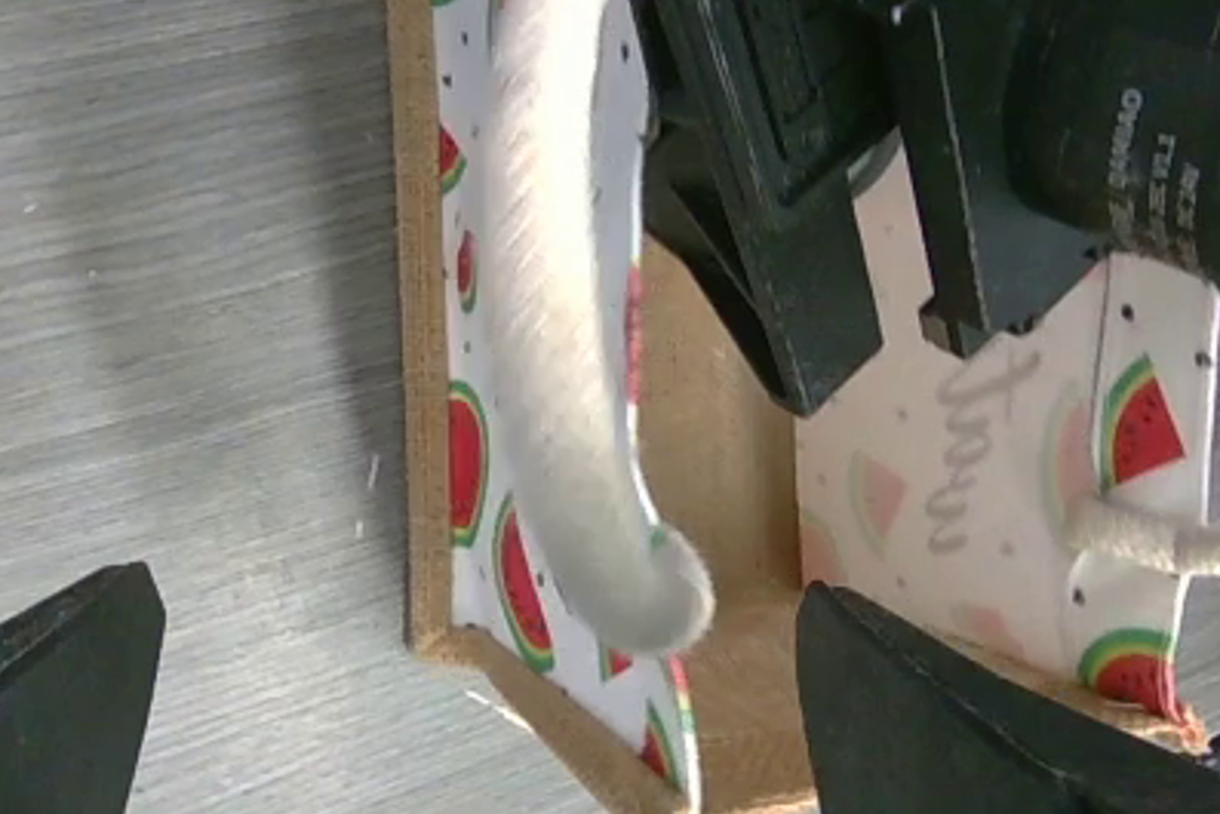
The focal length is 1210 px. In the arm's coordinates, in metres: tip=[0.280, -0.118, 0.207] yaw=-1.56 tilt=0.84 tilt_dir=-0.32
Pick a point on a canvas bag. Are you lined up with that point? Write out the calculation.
Canvas bag: pixel (686, 744)
Going straight down, the gripper lands at: (237, 451)
Offset right in the picture: about 0.057 m
Offset up in the picture: about -0.041 m
Picture right, in the arm's axes = (cos(yaw), sin(yaw)) = (cos(-1.56), sin(-1.56)) = (0.011, -1.000)
Picture up, in the arm's axes = (-sin(yaw), cos(yaw)) = (1.000, 0.011)
Move = offset right * picture right + offset up * picture up = 0.057 * (0.011, -1.000) + (-0.041) * (1.000, 0.011) = (-0.040, -0.057) m
New position = tip + move = (0.280, -0.118) + (-0.040, -0.057) = (0.240, -0.175) m
Distance to move = sqrt((-0.040)^2 + (-0.057)^2) = 0.070 m
Lined up (within 0.02 m)? 0.070 >= 0.02, so no
